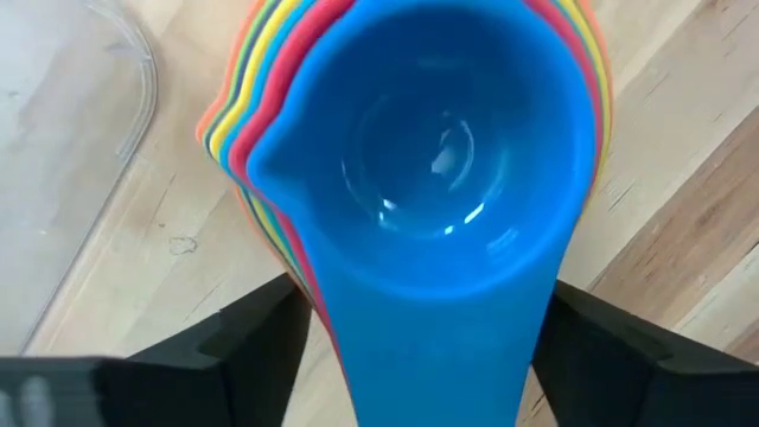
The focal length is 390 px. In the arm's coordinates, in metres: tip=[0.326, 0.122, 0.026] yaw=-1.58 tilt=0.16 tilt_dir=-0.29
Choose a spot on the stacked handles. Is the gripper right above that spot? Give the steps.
Stacked handles: at (439, 355)
Spot straight below the gripper: (417, 284)
Error right in the image ≈ 0.001 m
Error up in the image ≈ -0.003 m
Image right, in the arm's axes = (cos(yaw), sin(yaw)) = (cos(-1.58), sin(-1.58)) = (-0.009, -1.000)
Image up, in the arm's axes = (-sin(yaw), cos(yaw)) = (1.000, -0.009)
Move = error right × image right + error up × image up = 0.001 × (-0.009, -1.000) + (-0.003) × (1.000, -0.009) = (-0.003, -0.001) m
New position = tip + move = (0.326, 0.122) + (-0.003, -0.001) = (0.323, 0.121) m
Length of the move = √((-0.003)² + (-0.001)²) = 0.003 m
Lined up (within 0.02 m)? 0.003 < 0.02, so yes
